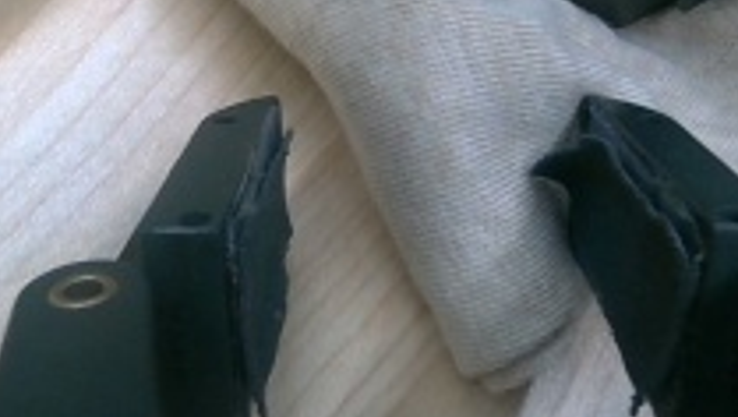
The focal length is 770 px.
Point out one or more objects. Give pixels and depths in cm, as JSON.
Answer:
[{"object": "pale beige sock", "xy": [425, 51], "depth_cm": 9.1}]

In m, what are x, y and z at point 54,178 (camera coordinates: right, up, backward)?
(-0.044, 0.004, -0.107)

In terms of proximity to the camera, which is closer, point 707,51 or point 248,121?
point 248,121

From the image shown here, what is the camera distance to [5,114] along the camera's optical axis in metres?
0.110

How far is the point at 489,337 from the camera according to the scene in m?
0.091

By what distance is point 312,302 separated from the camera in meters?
0.107

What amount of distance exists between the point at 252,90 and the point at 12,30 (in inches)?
1.47

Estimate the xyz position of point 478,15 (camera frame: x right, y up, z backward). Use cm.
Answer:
(1.3, 2.3, -9.1)

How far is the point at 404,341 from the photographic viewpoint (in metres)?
0.107

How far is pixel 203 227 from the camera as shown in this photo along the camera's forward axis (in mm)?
65

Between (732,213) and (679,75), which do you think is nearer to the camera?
(732,213)

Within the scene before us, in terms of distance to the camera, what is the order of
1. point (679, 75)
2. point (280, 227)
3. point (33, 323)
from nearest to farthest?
point (33, 323) → point (280, 227) → point (679, 75)

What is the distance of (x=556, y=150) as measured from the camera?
9.2 centimetres

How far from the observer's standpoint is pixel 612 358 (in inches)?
4.37

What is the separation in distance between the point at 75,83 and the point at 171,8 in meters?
0.020

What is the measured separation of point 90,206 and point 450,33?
55 mm

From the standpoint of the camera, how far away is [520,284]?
9.0cm

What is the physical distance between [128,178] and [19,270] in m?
0.019
